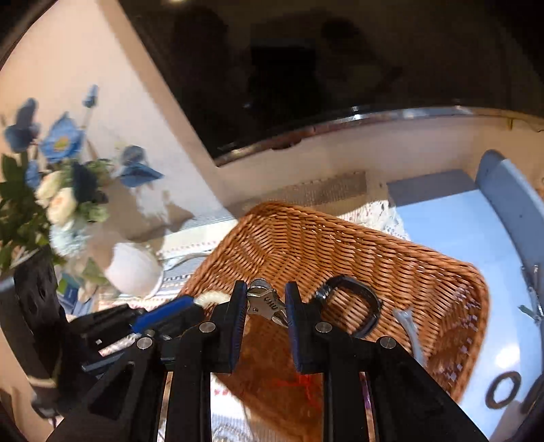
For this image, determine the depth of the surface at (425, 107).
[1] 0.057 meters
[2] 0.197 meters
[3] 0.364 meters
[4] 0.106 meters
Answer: 4
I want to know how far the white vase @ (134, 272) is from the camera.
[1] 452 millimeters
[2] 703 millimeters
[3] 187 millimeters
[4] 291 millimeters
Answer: 4
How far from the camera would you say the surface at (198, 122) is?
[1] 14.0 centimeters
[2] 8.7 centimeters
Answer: 1
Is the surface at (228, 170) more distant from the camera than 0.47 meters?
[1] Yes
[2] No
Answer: 2
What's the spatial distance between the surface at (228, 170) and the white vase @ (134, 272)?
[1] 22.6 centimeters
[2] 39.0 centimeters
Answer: 1
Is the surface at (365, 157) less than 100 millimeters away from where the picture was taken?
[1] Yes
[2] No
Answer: 2
